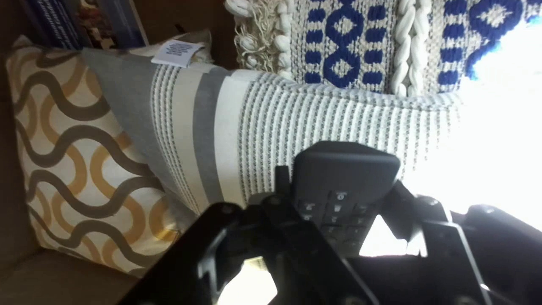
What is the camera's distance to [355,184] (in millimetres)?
136

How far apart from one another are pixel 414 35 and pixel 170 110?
0.252 meters

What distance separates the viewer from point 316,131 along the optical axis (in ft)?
0.826

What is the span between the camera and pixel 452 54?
0.307 m

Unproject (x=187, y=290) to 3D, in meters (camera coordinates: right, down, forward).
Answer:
(-0.023, 0.036, 0.082)

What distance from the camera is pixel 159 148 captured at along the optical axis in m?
0.329

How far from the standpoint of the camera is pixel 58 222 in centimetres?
57.7

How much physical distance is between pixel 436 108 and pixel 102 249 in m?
0.567

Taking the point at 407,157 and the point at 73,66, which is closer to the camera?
the point at 407,157

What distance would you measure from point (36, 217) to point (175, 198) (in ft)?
1.265

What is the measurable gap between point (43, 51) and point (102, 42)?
0.320 feet

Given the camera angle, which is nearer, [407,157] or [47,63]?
[407,157]

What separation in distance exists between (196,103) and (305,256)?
0.227 m

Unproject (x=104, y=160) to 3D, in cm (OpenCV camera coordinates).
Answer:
(-27.8, 1.0, 51.4)

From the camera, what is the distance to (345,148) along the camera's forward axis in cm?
13.7

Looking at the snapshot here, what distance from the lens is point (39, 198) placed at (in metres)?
0.581

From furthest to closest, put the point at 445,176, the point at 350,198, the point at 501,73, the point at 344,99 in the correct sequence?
the point at 501,73
the point at 344,99
the point at 445,176
the point at 350,198

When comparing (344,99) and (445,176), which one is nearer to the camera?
(445,176)

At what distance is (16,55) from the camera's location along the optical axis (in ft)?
1.857

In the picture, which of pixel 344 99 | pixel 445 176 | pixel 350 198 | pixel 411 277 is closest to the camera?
pixel 411 277

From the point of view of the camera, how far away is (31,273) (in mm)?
645

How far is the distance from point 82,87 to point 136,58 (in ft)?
0.825

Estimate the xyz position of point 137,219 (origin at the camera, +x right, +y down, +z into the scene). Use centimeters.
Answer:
(-22.7, 11.0, 52.3)
